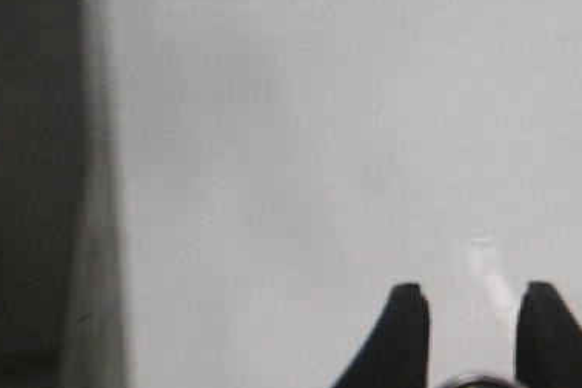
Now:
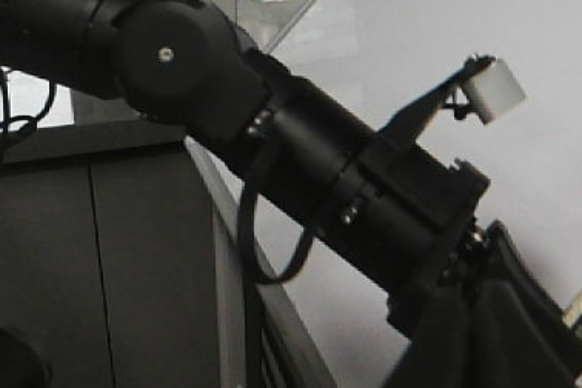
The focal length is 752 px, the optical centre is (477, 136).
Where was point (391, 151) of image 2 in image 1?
moved
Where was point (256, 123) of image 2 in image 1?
moved
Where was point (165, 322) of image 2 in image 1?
[28, 153]
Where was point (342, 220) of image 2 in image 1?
moved
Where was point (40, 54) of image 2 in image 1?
moved
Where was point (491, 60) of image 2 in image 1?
moved
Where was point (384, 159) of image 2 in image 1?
moved
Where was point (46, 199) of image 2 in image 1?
out of view
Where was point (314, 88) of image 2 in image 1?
moved
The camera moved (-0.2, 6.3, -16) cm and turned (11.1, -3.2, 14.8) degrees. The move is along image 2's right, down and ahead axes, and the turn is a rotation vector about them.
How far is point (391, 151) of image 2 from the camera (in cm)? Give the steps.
In image 1: it moved, so can't triangulate
Depth by eye ~ 33.5 cm
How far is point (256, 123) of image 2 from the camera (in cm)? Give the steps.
In image 1: it moved, so can't triangulate
Depth by eye ~ 33.0 cm
